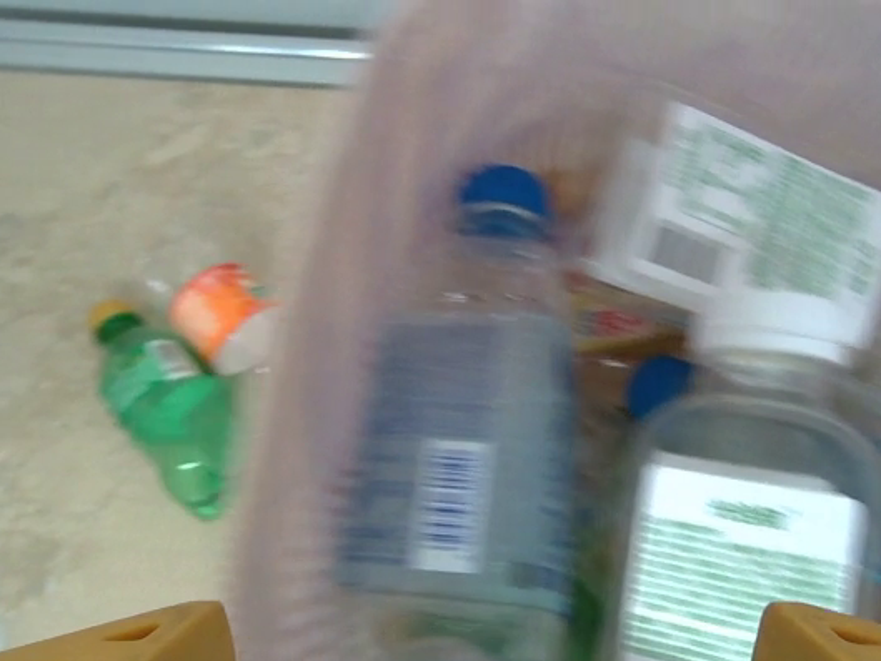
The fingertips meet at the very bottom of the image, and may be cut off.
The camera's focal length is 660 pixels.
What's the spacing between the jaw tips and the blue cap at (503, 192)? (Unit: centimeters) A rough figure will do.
about 15 centimeters
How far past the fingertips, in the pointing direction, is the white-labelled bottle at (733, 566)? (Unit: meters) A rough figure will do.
about 0.06 meters
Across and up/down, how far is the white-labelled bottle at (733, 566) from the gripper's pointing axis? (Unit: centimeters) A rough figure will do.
6 centimeters right, 4 centimeters down
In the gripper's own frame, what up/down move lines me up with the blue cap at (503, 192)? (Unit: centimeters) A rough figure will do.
4 centimeters up
